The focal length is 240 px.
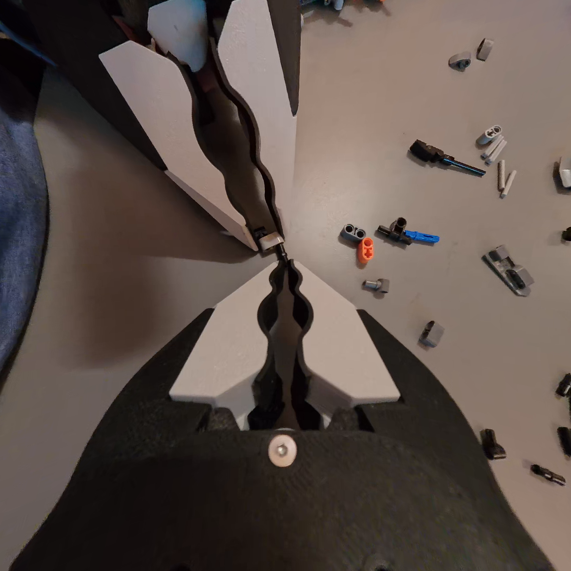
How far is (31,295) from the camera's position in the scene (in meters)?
0.137

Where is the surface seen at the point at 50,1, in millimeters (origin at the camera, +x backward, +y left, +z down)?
(-77, 76, -91)

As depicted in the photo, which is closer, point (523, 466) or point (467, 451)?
point (467, 451)

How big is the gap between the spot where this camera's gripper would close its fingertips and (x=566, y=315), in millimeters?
195

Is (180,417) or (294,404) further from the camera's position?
(294,404)

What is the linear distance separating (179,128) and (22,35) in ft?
0.490

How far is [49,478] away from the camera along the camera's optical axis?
124mm

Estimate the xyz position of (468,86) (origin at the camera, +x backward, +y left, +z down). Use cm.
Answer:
(-19.6, -15.0, -16.3)

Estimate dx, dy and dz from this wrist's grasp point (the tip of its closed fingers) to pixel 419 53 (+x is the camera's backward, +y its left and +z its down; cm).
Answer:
(-4.7, -11.1, -17.8)

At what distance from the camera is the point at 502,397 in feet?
0.492

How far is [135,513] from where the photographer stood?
4.1 centimetres

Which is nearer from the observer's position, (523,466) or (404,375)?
(404,375)

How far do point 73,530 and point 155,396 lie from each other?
2.6cm

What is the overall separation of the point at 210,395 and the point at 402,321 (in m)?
0.133

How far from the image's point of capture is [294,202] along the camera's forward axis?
166 mm

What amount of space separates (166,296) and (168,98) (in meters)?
0.100

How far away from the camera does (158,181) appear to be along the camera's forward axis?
16.1cm

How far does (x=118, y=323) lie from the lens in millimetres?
142

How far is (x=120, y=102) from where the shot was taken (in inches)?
3.71

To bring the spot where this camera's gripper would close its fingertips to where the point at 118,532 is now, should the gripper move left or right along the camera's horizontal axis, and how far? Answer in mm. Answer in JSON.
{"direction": "left", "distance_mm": 28}

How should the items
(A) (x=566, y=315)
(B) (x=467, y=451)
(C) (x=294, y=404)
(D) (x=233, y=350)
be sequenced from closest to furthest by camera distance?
(B) (x=467, y=451)
(D) (x=233, y=350)
(C) (x=294, y=404)
(A) (x=566, y=315)

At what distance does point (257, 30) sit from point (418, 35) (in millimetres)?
199

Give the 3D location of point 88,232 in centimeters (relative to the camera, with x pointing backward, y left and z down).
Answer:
(-15.1, 12.4, -3.3)

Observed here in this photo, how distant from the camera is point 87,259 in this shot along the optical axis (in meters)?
0.148

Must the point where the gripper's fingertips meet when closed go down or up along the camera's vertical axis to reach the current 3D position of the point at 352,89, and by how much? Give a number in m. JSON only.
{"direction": "up", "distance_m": 0.139}

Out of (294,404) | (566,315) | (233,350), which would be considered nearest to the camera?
(233,350)

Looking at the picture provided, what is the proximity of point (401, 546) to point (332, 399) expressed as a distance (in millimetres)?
31
